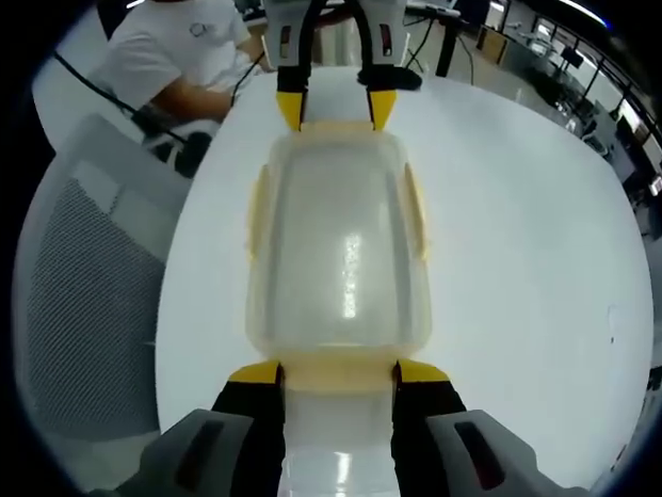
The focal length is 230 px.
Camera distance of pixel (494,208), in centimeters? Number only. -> 18.8
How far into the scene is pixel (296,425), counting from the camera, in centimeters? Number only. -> 12.9
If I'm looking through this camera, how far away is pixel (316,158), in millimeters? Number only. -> 175
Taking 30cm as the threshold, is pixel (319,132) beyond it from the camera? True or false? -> False
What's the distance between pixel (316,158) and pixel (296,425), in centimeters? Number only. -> 21.0
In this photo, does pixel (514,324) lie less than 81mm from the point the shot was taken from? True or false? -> False
